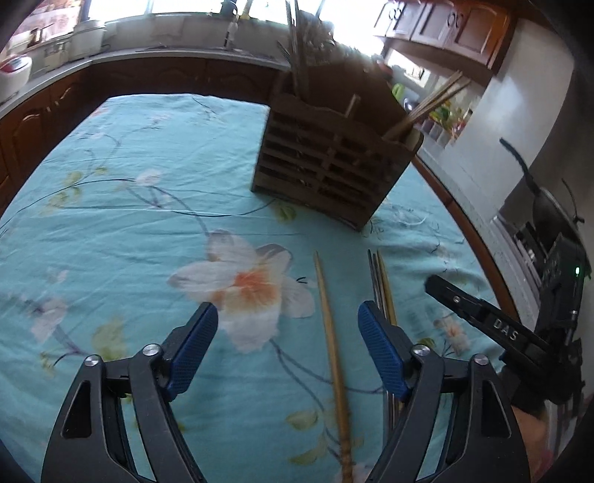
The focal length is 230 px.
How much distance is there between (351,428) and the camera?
123mm

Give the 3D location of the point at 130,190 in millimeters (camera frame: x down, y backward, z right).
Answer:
(-57, -198, -165)

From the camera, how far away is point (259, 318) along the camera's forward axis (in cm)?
16.4

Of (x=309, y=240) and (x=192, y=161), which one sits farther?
(x=192, y=161)

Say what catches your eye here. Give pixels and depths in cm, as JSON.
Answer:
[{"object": "wooden slatted utensil holder", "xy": [326, 164], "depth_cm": 21.6}, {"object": "single wooden chopstick", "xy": [330, 334], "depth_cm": 17.0}, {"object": "teal floral tablecloth", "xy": [130, 193], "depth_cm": 19.5}]

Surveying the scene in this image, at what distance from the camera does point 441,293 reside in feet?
0.531

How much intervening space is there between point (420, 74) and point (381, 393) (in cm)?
174.9

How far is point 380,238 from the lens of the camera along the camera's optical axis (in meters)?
0.270

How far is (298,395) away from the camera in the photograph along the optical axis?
0.134 metres

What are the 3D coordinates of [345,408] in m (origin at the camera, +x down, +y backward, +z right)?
(0.120, -0.132, 0.043)

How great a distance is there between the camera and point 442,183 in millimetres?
476

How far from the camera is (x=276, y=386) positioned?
0.134m

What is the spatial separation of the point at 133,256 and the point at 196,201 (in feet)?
0.283

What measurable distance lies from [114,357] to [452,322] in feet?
1.114

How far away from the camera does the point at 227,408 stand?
0.377 feet

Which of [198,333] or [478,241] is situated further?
[478,241]

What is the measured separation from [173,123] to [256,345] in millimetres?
355

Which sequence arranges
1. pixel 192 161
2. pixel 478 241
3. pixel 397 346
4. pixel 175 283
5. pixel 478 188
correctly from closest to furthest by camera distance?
pixel 397 346, pixel 175 283, pixel 192 161, pixel 478 241, pixel 478 188
